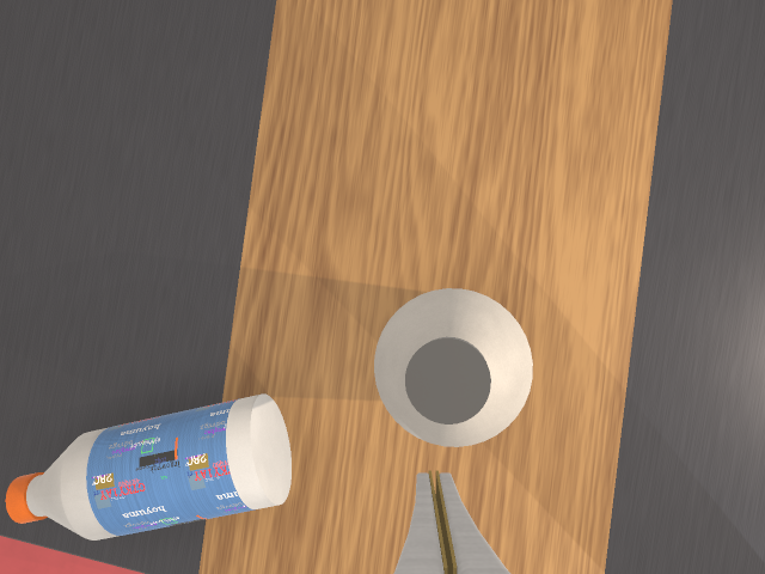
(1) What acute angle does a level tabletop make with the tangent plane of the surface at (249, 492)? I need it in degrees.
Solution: About 32 deg
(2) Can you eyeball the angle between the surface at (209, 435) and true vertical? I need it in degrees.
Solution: About 57 deg
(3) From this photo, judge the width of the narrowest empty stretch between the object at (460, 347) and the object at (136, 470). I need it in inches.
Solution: About 3.5 in
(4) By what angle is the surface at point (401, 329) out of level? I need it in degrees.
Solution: About 60 deg
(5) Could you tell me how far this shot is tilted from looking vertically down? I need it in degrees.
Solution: About 8 deg
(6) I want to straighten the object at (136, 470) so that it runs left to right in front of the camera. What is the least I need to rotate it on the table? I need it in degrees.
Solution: About 13 deg
